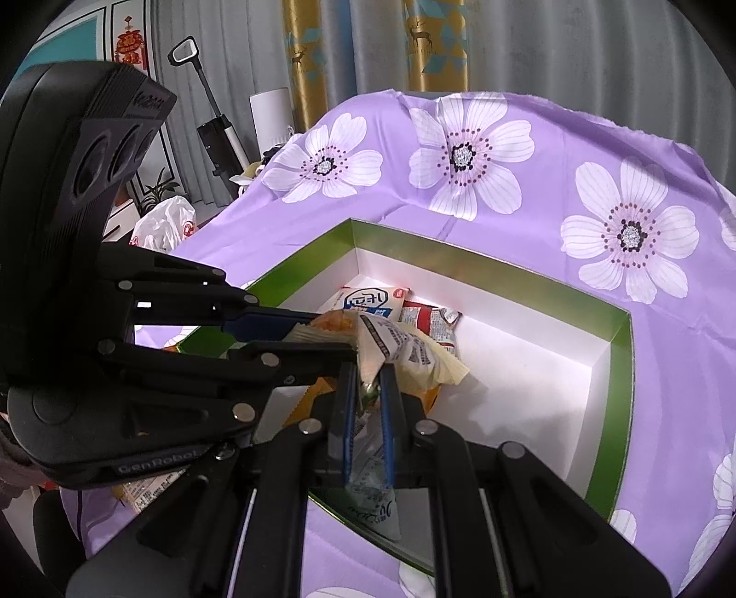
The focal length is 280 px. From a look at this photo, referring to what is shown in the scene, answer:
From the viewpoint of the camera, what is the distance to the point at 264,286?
0.711ft

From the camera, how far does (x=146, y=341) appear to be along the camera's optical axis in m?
0.259

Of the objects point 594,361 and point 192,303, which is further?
point 594,361

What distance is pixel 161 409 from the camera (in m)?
0.060

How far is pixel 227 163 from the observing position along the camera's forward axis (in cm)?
109.2

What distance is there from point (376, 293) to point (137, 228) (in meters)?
0.760

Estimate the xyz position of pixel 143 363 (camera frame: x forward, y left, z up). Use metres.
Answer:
(0.064, 0.069, -0.019)

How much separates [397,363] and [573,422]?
0.161m

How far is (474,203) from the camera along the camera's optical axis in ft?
1.390

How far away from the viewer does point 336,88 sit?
793mm

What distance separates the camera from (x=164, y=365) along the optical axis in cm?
6.9

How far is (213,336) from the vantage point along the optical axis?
0.187 metres

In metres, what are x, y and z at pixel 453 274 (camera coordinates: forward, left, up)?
(0.234, -0.072, 0.023)

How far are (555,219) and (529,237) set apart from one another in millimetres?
53

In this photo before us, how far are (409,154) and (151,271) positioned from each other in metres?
0.458

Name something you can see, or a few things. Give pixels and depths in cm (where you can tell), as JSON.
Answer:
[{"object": "cream printed packet", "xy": [405, 350], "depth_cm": 13.1}, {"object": "orange packet", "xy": [336, 322], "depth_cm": 13.3}, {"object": "box", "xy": [617, 368]}, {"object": "plastic bag", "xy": [166, 226], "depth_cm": 62.7}, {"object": "upright vacuum", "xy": [216, 124], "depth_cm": 95.0}]

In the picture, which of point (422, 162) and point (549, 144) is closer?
point (549, 144)
